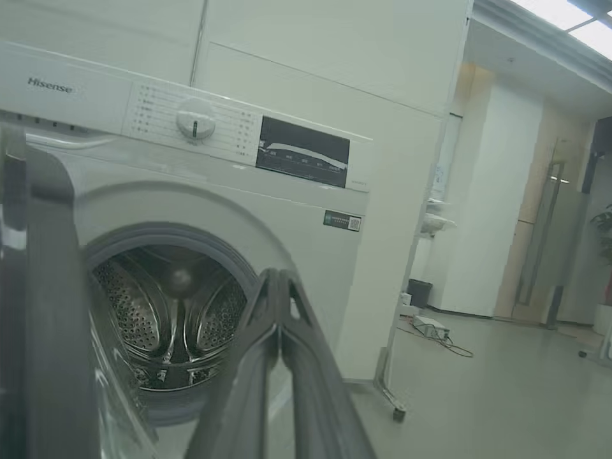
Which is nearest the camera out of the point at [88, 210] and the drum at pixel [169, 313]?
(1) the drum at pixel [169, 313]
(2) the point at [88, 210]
2
